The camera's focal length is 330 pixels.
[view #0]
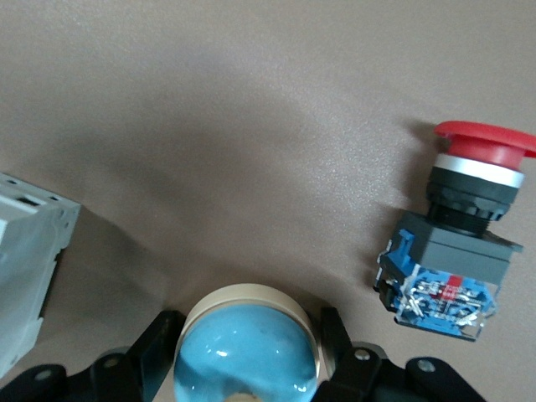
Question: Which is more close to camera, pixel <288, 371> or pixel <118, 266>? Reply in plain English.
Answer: Between pixel <118, 266> and pixel <288, 371>, the nearer to the camera turns out to be pixel <288, 371>.

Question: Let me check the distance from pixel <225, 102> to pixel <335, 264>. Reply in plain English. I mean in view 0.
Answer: Straight-line distance, pixel <225, 102> to pixel <335, 264>: 3 inches.

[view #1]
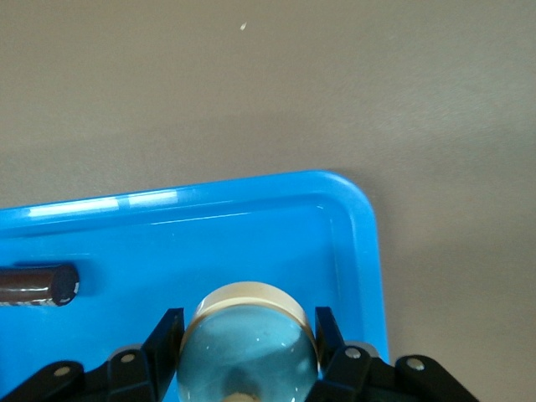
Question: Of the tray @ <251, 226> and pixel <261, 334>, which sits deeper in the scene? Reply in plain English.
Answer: Of the tray @ <251, 226> and pixel <261, 334>, the one sitting further away is the tray @ <251, 226>.

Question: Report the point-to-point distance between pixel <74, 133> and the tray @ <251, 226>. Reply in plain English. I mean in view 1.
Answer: The real-world distance between pixel <74, 133> and the tray @ <251, 226> is approximately 6 inches.

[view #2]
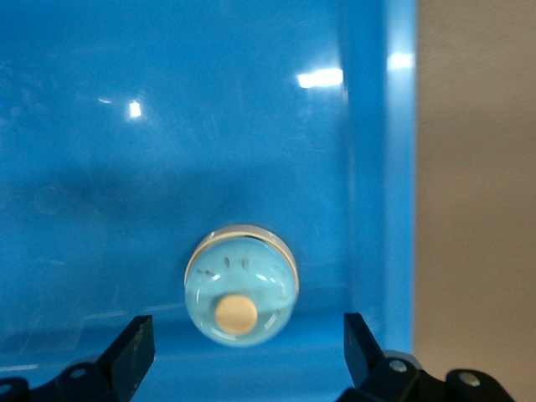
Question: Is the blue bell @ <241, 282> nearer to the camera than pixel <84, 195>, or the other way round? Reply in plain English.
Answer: From the camera's viewpoint, the closer of pixel <84, 195> and the blue bell @ <241, 282> is the blue bell @ <241, 282>.

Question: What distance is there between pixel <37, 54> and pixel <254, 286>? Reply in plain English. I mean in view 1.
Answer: Between pixel <37, 54> and pixel <254, 286>, the distance is 9 inches.

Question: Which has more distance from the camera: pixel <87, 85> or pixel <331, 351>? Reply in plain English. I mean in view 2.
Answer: Between pixel <331, 351> and pixel <87, 85>, the one lying at greater depth is pixel <331, 351>.

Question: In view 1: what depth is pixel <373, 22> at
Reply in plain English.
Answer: From the lens, pixel <373, 22> is about 8 inches away.

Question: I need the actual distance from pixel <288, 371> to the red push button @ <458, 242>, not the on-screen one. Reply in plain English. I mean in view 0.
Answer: The Euclidean distance from pixel <288, 371> to the red push button @ <458, 242> measures 3 inches.

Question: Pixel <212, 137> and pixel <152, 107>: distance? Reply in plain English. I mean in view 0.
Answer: The straight-line distance between pixel <212, 137> and pixel <152, 107> is 1 inch.

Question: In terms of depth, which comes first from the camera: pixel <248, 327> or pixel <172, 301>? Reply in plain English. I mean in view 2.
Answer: In the comparison between pixel <248, 327> and pixel <172, 301>, the closer to the camera is pixel <248, 327>.

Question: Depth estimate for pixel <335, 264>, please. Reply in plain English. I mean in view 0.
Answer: Along the camera's viewing axis, pixel <335, 264> is 6 inches out.

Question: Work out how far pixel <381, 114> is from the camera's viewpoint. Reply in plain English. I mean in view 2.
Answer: Looking through the camera, pixel <381, 114> is about 6 inches away.

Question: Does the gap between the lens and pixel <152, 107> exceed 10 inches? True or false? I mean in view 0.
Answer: False

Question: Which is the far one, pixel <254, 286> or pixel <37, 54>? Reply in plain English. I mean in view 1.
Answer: Of pixel <254, 286> and pixel <37, 54>, the more distant from the viewpoint is pixel <37, 54>.

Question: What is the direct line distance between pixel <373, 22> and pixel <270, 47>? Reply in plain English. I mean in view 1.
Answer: As the crow flies, pixel <373, 22> to pixel <270, 47> is 3 inches.

